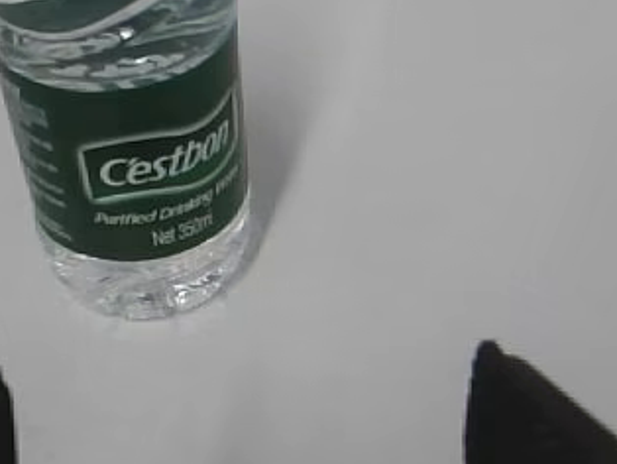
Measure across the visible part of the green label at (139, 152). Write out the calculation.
True size ≈ 5.5 cm
Opposite edges: (24, 166), (243, 140)
Apparent size = √((243 - 24)² + (166 - 140)²) = 221 px
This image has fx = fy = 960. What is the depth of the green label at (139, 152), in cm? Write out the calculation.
Depth = focal length · true size / apparent size = 960 · 5.5 / 221 = 23.9 cm
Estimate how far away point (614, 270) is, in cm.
27.3
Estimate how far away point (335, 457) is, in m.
0.233
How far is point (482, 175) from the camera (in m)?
0.307
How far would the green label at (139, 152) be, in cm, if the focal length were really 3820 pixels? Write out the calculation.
Depth = focal length · true size / apparent size = 3820 · 5.5 / 221 = 95.1 cm
